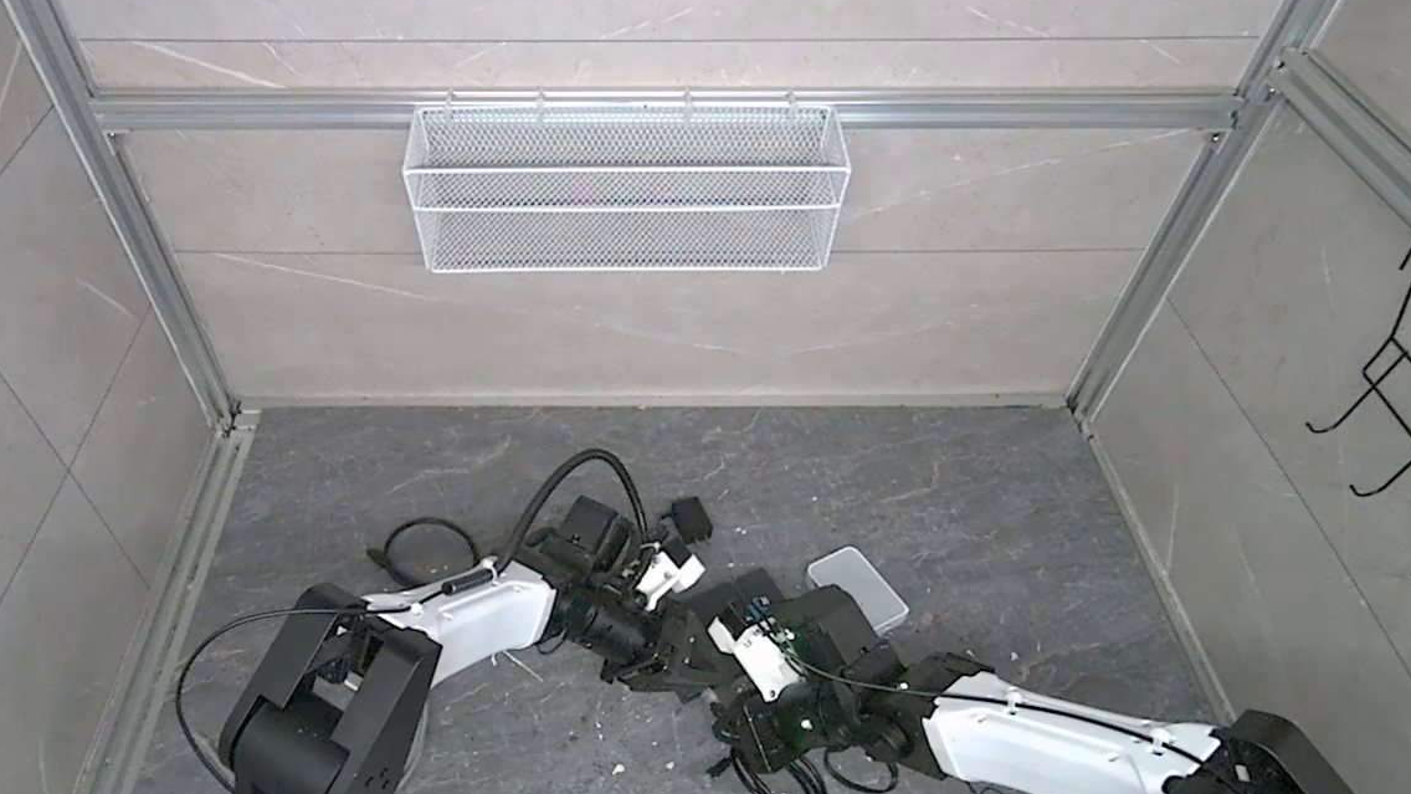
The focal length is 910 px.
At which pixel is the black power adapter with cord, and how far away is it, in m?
(692, 520), 1.098 m
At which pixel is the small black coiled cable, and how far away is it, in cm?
(381, 556), 106.2 cm
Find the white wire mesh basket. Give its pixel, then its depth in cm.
(762, 196), 90.9 cm
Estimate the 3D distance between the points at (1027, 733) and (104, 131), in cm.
101.7
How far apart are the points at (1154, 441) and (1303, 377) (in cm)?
22.0
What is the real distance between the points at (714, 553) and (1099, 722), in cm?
56.9
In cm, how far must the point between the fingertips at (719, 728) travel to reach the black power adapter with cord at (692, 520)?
29.0
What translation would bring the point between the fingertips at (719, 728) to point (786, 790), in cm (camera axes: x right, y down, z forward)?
6.7, 6.4, 0.9
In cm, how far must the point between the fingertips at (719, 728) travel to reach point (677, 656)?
11.4
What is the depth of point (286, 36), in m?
0.90
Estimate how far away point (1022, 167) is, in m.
1.01
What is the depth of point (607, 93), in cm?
93.0
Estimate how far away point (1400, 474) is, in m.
0.77
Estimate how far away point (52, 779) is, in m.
0.91
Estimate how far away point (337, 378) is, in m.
1.25
